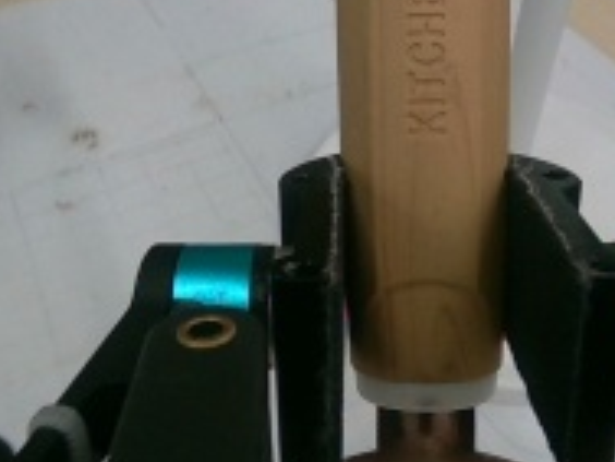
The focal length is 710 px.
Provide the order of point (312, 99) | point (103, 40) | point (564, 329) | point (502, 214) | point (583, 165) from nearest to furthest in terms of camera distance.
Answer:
point (564, 329) < point (502, 214) < point (583, 165) < point (312, 99) < point (103, 40)

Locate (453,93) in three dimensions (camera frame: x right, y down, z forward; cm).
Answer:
(1.9, -1.8, 9.2)

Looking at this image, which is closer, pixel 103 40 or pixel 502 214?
pixel 502 214

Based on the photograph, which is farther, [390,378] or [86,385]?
[390,378]

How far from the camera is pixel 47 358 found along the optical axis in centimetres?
32.9

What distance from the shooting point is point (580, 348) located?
7.4 centimetres

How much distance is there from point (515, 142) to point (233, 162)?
0.17m

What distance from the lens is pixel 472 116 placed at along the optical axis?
9.3 cm

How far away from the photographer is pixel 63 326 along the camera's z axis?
340 millimetres

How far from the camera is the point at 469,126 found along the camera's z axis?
0.09 m

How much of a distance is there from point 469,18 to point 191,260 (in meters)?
0.05

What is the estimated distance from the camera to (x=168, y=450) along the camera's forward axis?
5.4 cm

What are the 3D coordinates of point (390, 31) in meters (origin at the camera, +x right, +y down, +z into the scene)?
(0.011, -0.026, 0.092)

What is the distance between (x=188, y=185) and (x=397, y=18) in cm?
31.8

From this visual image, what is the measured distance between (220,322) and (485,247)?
4.2 cm

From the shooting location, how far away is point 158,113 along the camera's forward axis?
445mm

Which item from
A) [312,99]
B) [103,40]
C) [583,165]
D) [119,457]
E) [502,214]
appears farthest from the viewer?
[103,40]

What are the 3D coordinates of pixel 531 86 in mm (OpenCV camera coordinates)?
(97, -62, 297)

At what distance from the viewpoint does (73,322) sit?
34.2cm

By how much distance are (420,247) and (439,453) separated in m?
0.03

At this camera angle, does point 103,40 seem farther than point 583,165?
Yes

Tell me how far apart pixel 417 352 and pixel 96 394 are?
4.3cm

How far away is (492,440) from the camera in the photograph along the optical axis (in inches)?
11.51
